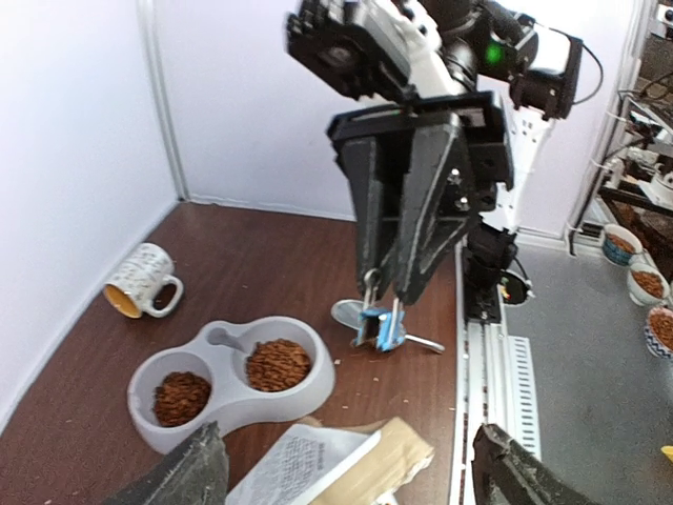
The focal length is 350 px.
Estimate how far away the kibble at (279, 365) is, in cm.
51.4
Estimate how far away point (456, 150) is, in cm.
15.7
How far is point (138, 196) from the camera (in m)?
0.74
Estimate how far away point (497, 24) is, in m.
0.20
